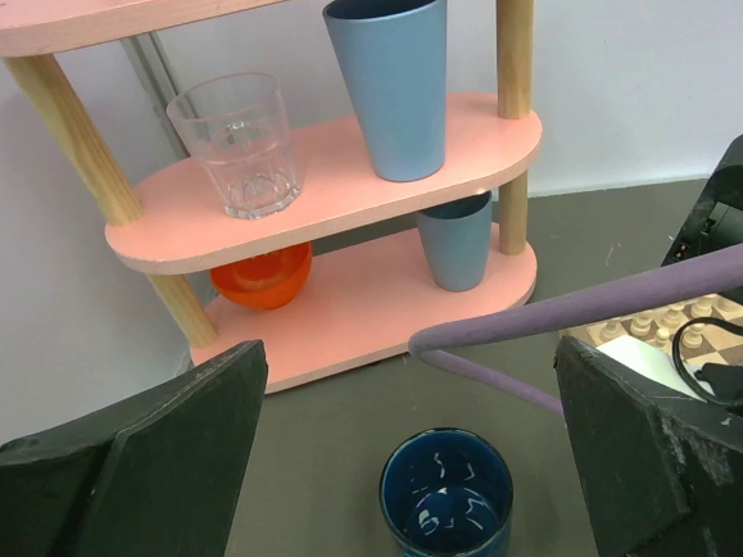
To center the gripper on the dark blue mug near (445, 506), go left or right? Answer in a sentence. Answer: Relative to the gripper, the dark blue mug near (445, 506) is on the right.
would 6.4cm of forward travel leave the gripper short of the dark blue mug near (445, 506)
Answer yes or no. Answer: no
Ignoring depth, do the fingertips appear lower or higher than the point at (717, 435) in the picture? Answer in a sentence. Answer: The fingertips are higher in the picture.
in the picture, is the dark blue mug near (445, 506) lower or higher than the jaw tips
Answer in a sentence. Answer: The dark blue mug near (445, 506) is lower in the picture.
